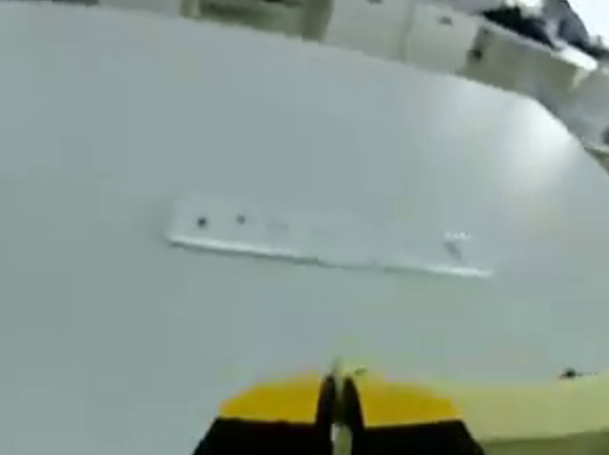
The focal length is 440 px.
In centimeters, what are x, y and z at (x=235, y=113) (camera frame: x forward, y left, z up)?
(50.5, 8.2, 13.4)

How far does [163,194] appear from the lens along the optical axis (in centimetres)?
36.1

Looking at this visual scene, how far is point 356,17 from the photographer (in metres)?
1.953

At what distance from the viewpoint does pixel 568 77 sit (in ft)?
7.513

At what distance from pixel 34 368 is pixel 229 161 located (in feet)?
0.895

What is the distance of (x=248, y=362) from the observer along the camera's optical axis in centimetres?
26.2

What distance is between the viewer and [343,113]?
578 millimetres

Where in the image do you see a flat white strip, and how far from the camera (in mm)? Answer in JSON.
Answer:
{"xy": [329, 242], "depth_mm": 367}

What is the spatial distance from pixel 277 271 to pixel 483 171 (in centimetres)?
35.5

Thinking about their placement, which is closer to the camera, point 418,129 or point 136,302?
point 136,302

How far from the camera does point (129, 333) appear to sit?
0.834ft

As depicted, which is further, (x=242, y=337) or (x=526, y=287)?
(x=526, y=287)

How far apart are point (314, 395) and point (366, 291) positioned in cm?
23.4

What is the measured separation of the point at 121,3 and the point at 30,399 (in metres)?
2.095

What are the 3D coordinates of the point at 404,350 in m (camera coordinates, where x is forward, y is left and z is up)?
(0.296, -0.069, -0.087)

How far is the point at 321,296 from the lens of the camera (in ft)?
1.045

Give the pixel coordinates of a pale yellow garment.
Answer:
(599, 418)

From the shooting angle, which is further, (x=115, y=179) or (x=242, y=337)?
(x=115, y=179)

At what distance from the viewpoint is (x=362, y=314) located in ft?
1.032
